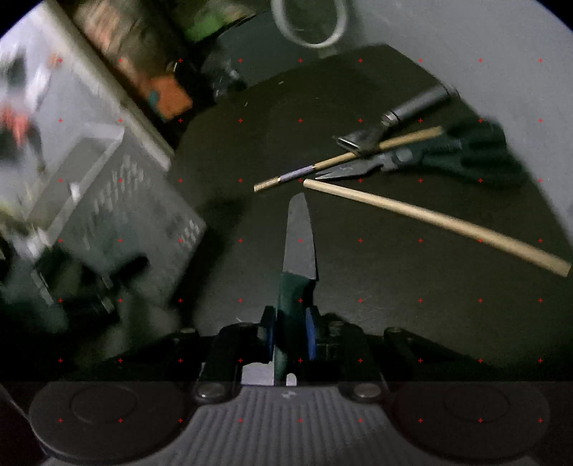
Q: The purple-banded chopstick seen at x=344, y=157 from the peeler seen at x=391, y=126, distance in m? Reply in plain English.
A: I get 0.066 meters.
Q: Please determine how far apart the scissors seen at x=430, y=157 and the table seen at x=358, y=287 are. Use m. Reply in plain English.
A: It's about 0.132 meters.
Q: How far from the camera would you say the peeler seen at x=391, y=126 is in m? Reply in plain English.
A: 0.247 meters or so.
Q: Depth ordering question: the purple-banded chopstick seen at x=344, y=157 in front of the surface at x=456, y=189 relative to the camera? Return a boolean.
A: false
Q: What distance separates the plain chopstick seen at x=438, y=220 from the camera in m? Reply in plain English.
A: I'd estimate 0.175 meters.
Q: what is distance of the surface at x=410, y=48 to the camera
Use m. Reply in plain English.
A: Estimated at 0.312 meters.
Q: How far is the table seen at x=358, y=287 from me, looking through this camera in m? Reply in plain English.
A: Around 0.181 meters.
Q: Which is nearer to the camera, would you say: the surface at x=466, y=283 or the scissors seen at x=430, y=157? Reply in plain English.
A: Looks like the surface at x=466, y=283.
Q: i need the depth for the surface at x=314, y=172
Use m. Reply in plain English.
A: Roughly 0.267 meters.
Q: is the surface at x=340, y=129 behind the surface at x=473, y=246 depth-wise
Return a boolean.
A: true
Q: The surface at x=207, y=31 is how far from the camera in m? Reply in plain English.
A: Its depth is about 1.325 meters.
